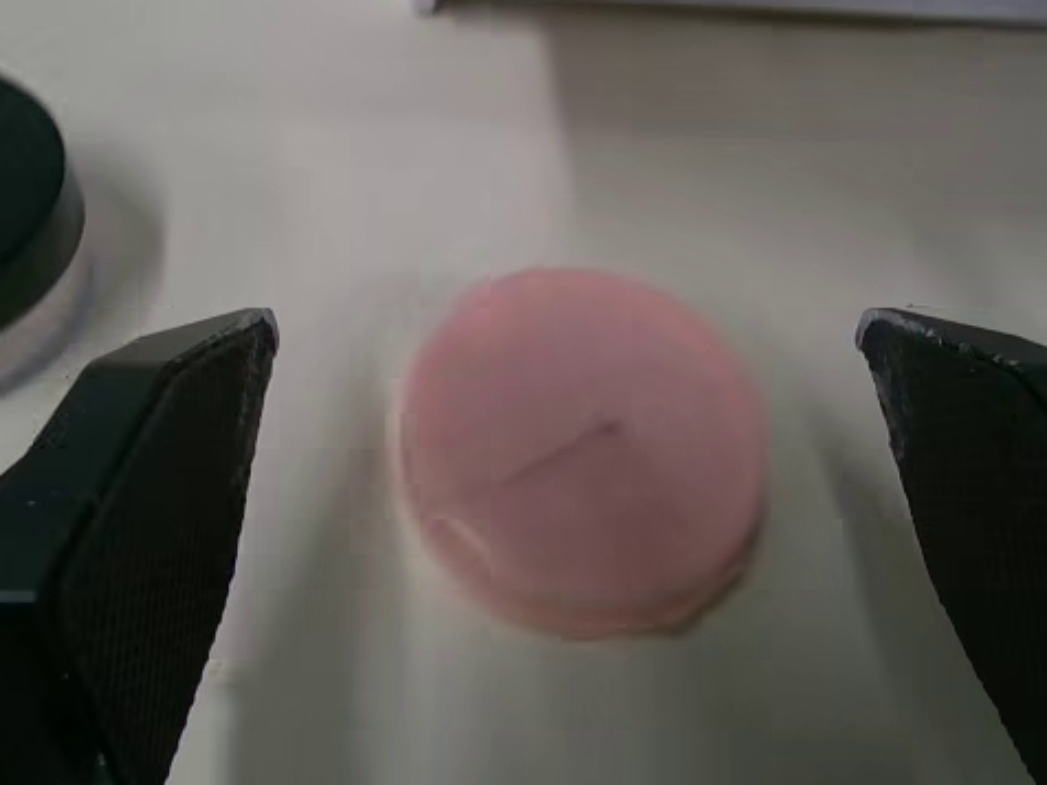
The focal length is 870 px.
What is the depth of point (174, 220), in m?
0.16
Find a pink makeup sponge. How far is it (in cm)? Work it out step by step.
Pixel: (581, 425)
Endpoints: (396, 447), (763, 460)
Size in the image = sqrt((763 - 396)^2 + (460 - 447)^2) = 367 px
True size ≈ 5.7 cm
Depth = focal length * true size / size in the image = 870 * 5.7 / 367 = 13.5 cm
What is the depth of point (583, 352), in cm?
14.2
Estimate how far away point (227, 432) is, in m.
0.09
